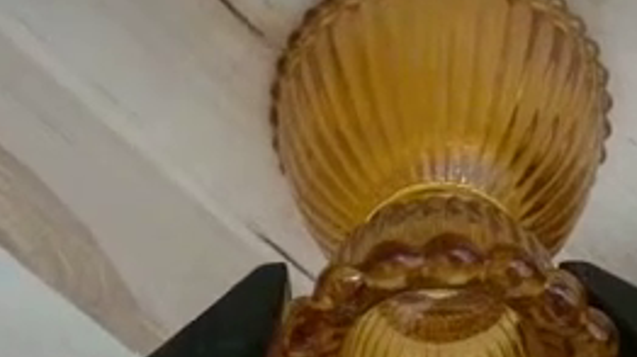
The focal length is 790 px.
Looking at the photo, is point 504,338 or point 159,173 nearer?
point 504,338

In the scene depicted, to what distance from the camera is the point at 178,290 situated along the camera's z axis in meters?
0.19

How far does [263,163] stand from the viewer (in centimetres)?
17.3

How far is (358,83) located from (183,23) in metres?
0.06

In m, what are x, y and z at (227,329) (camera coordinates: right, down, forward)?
(-0.010, 0.016, 0.084)

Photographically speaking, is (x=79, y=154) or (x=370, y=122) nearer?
(x=370, y=122)

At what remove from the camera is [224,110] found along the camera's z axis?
6.63 inches

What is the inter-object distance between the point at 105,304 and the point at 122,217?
0.083 ft

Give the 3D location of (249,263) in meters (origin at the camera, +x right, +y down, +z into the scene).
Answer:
(-0.016, 0.020, 0.184)

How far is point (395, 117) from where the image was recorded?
0.353ft

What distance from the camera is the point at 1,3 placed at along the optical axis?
165 mm

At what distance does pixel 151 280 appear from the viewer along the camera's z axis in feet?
0.62

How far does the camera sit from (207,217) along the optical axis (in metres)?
0.18

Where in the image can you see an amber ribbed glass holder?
(438, 154)

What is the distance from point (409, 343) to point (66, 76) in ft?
0.35

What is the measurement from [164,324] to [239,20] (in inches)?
3.09

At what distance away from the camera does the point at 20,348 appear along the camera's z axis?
0.20 metres

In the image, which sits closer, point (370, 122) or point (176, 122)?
point (370, 122)
